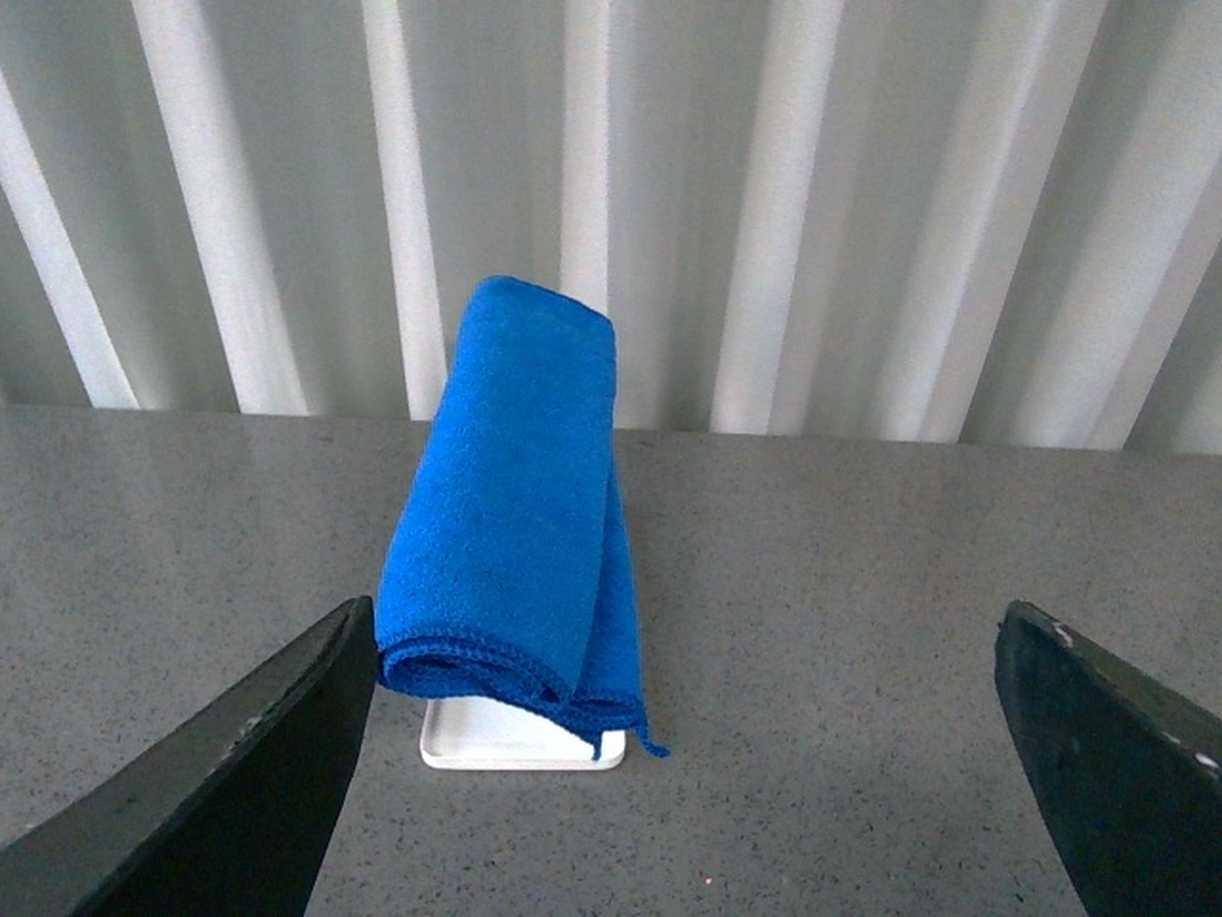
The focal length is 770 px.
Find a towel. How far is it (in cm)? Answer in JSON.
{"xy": [506, 497], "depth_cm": 34.7}
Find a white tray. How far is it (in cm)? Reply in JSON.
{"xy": [501, 742], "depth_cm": 40.6}
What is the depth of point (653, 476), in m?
0.644
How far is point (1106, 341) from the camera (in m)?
0.663
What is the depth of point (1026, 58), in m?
0.543
